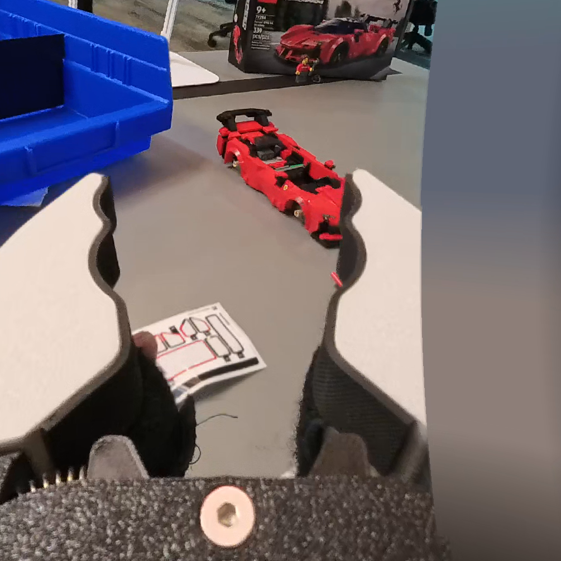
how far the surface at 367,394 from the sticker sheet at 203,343 Around 19.3 centimeters.
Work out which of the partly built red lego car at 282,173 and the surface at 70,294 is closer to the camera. The surface at 70,294 is nearer the lens.
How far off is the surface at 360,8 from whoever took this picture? Roughly 65.7 centimeters.
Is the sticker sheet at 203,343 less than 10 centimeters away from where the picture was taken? No
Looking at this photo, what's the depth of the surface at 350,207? Roughly 11.5 centimeters from the viewpoint.
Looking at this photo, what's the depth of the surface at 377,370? About 7.5 centimeters.
